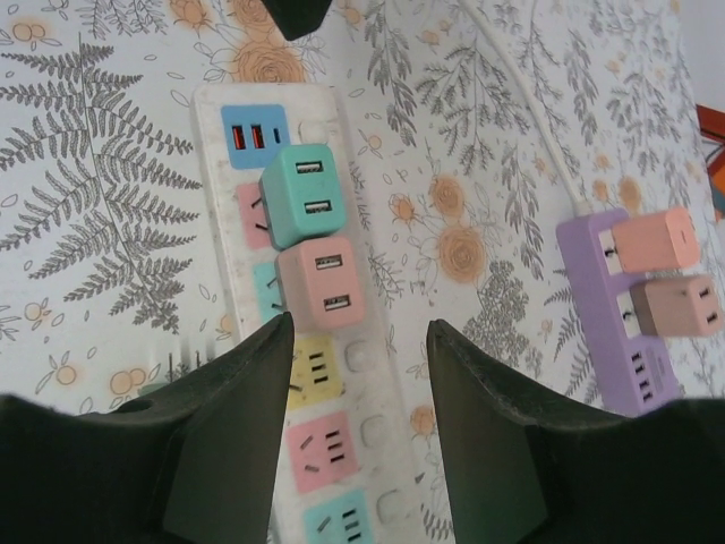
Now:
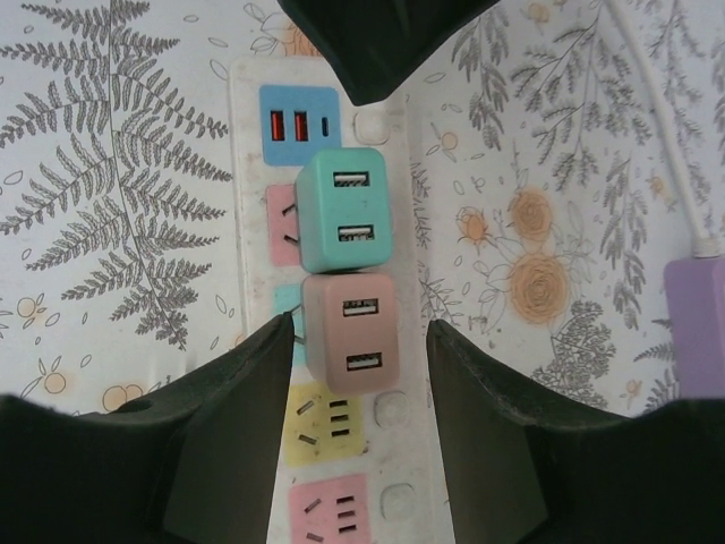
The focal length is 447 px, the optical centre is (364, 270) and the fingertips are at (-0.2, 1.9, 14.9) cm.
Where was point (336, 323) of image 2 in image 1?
[312, 276]
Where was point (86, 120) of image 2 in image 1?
[69, 147]
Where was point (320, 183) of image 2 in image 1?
[286, 171]
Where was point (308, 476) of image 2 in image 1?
[300, 418]
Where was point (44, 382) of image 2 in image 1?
[56, 375]
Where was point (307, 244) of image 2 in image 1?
[278, 224]
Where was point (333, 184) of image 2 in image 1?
[296, 171]
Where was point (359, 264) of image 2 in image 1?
[323, 230]
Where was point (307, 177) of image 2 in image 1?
[274, 169]
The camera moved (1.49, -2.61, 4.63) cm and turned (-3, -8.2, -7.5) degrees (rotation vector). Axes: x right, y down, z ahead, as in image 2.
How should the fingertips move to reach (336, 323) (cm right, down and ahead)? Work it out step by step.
Same point in image 1: (312, 276)
Lens distortion: small
With the camera's turn undone = (312, 276) rotated by (3, 8.2, 7.5) degrees = (377, 250)
Parallax in y = 250 - 323 = -73 px
Pixels from centre = 250 - 270 = -20 px
Depth = (focal length * move down - pixels from centre * move ahead) / parallax = (447 * (-2.61) - (-20) * 4.63) / (-73) = (-1166.67 - (-92.6)) / (-73) = -1074.07 / (-73) = 14.7 cm
Right of the camera = (x - centre x) * depth / focal length = (336 - 364) * 14.7 / 447 = -0.9 cm
Down from the camera = (y - centre y) * depth / focal length = (323 - 270) * 14.7 / 447 = 1.7 cm
From the fingertips = (right, down, depth) - fingertips = (-0.9, 1.7, 14.7) - (-0.2, 1.9, 14.9) = (-0.7, -0.2, -0.2) cm
Between the fingers? yes
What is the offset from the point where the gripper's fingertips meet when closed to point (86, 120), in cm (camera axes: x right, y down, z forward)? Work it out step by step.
Same point in image 1: (69, 147)
Lens distortion: small
With the camera's turn undone = (69, 147) rotated by (3, 8.2, 7.5) degrees = (168, 100)
Parallax in x = 168 - 86 = 82 px
Pixels from centre = 168 - 364 = -196 px
Depth = (focal length * move right - pixels from centre * move ahead) / parallax = (447 * 1.49 - (-196) * 4.63) / 82 = (666.03 - (-907.48)) / 82 = 1573.51 / 82 = 19.2 cm
Right of the camera: about -12.1 cm
Down from the camera: about -6.5 cm
From the fingertips = (right, down, depth) - fingertips = (-12.1, -6.5, 19.2) - (-0.2, 1.9, 14.9) = (-11.9, -8.4, 4.3) cm
Between the fingers? no
